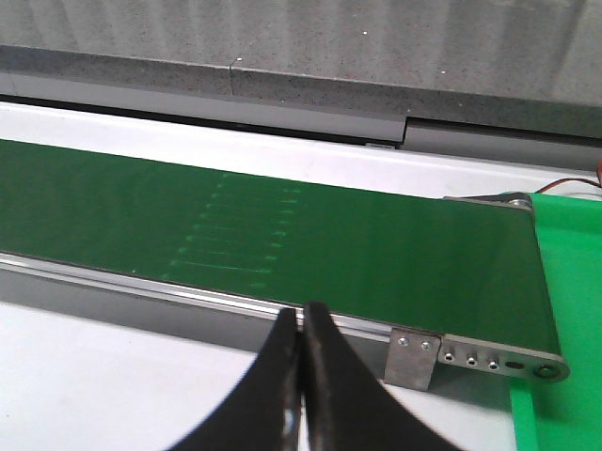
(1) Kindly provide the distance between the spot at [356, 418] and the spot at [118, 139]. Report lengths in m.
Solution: ~0.644 m
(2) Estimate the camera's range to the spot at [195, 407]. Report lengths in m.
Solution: ~0.351 m
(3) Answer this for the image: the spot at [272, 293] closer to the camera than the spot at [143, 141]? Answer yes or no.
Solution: Yes
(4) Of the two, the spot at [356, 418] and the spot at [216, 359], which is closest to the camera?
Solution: The spot at [356, 418]
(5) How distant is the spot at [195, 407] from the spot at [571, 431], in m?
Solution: ~0.273 m
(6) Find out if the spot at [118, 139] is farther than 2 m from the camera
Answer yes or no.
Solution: No
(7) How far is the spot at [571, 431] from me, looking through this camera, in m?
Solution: ~0.331 m
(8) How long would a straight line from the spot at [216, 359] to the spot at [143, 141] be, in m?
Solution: ~0.367 m
